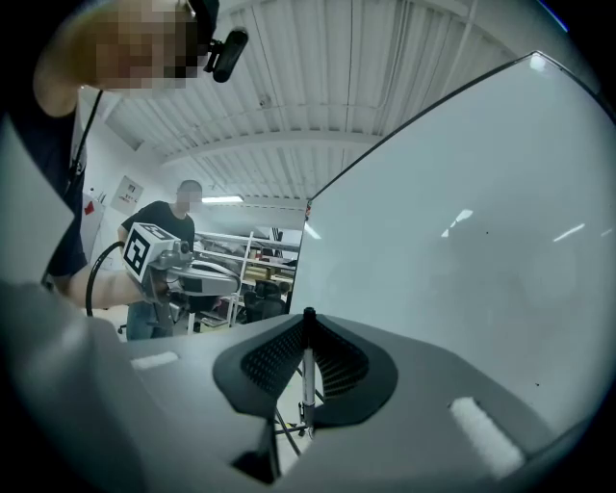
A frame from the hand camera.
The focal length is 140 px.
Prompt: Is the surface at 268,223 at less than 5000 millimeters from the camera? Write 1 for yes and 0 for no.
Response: 1

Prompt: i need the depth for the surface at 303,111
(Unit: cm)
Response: The surface at 303,111 sits about 124.0 centimeters away.

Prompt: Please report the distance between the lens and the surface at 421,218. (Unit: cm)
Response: I'd estimate 27.2 centimeters.

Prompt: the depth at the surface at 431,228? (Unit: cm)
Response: Estimated at 24.7 centimeters.

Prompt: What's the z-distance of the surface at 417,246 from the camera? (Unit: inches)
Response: Estimated at 10.6 inches.

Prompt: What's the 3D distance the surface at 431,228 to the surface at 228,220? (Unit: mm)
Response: Around 4328 millimeters.

